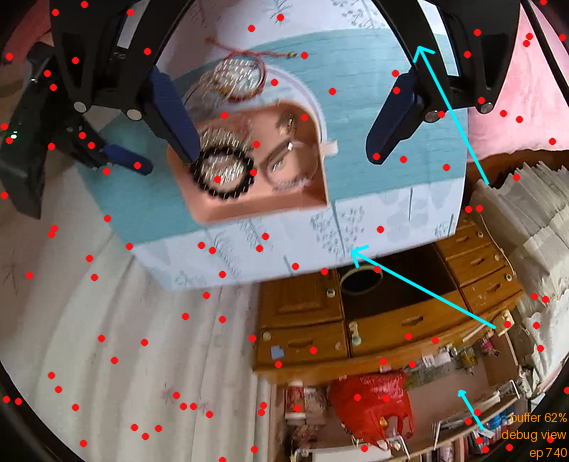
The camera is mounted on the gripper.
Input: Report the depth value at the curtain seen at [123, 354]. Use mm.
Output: 278 millimeters
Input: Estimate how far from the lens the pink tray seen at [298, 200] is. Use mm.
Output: 276 millimeters
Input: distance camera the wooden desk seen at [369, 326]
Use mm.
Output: 674 millimeters
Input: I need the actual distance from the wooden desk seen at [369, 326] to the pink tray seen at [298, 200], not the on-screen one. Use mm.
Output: 631 millimeters
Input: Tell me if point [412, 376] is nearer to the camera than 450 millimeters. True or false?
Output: False
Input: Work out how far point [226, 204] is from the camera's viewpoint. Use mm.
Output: 306 millimeters
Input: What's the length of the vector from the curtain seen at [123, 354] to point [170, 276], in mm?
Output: 212 millimeters
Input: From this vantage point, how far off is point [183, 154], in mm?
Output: 96 millimeters
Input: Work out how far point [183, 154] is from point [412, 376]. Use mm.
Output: 1337 millimeters
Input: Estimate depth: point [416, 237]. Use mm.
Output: 350 millimeters
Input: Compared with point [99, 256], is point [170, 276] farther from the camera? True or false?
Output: True
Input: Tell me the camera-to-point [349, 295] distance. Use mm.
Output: 1080 millimeters
